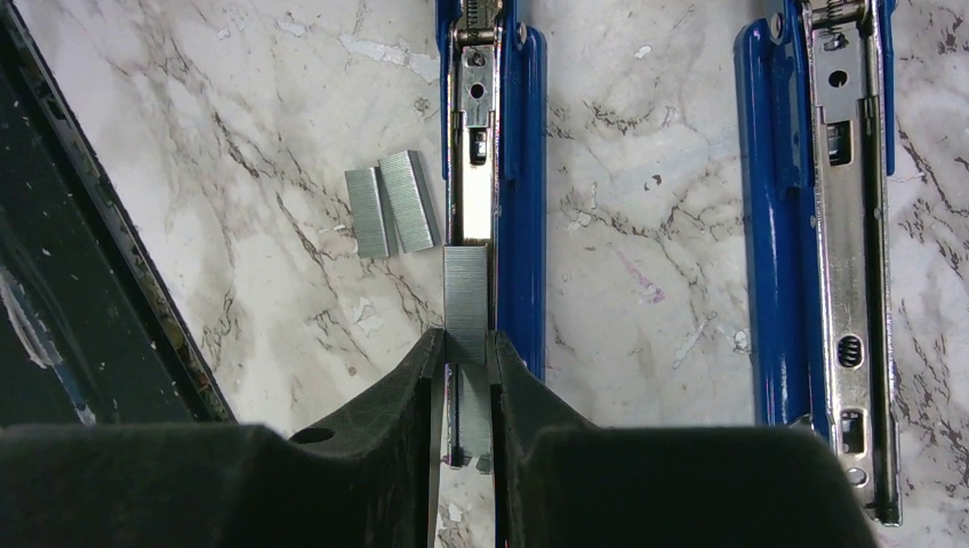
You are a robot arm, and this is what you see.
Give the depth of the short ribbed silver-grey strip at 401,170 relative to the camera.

Estimated at 175 mm.

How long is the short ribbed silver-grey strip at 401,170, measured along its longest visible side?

Approximately 35 mm.

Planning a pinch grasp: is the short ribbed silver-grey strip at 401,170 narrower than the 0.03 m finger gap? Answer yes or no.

Yes

